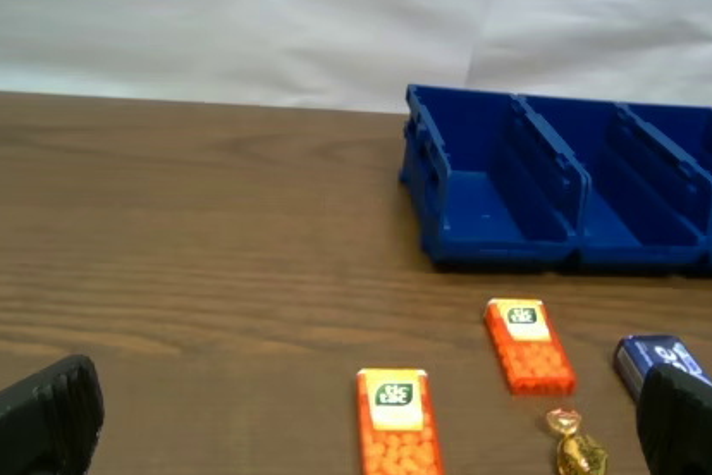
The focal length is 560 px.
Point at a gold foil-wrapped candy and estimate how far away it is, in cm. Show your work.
Location: (582, 455)
Opposite edges: (556, 458), (602, 449)
Span in the image = √((602 − 556)² + (458 − 449)²) = 47 px
Physical span ≈ 2.3 cm
Distance from the camera = focal length × physical span ÷ span in the image = 560 × 2.3 ÷ 47 = 27.4 cm
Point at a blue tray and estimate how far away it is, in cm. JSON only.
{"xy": [551, 179], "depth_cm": 40.8}
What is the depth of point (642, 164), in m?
0.459
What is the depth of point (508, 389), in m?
0.316
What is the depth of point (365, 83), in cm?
60.8
